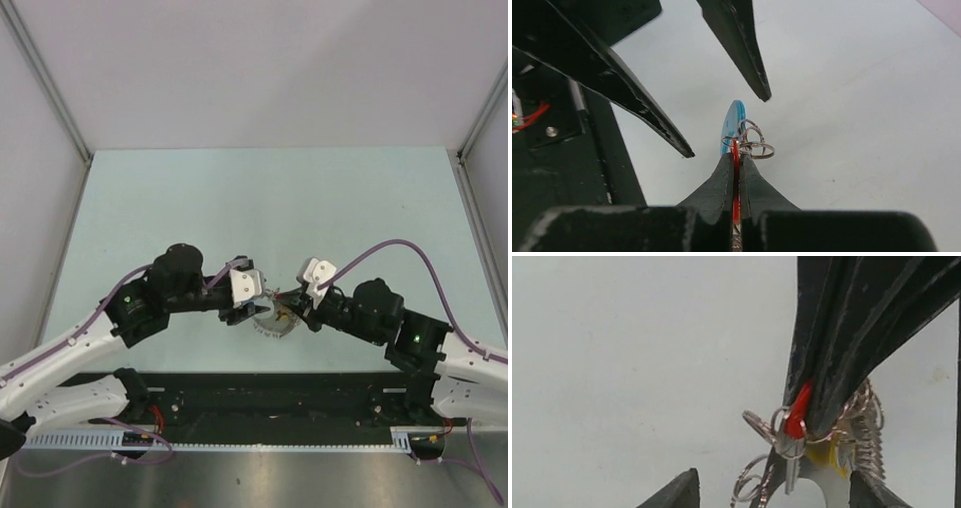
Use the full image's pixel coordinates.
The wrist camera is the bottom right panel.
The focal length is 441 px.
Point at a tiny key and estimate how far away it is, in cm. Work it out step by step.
Location: (800, 407)
Opposite edges: (777, 435), (806, 438)
Size in pixels = sqrt((806 - 777)**2 + (438 - 435)**2) = 29 px
Actual size ~ 1.0 cm
Depth = focal length * actual size / size in pixels = 441 * 1.0 / 29 = 15.2 cm
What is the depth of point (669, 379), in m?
0.459
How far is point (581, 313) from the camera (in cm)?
52.6
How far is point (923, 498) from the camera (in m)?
0.353
